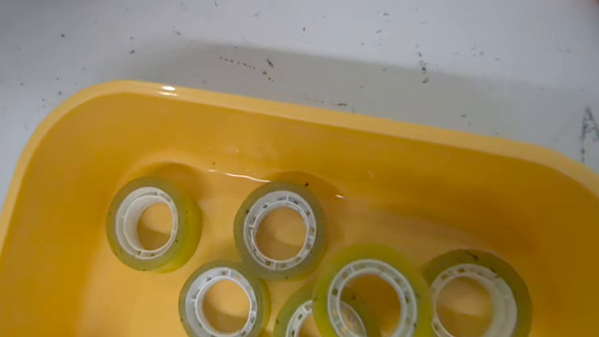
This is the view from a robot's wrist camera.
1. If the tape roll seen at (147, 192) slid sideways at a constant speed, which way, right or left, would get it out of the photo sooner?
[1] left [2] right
[1]
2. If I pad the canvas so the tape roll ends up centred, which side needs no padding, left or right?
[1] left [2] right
[2]
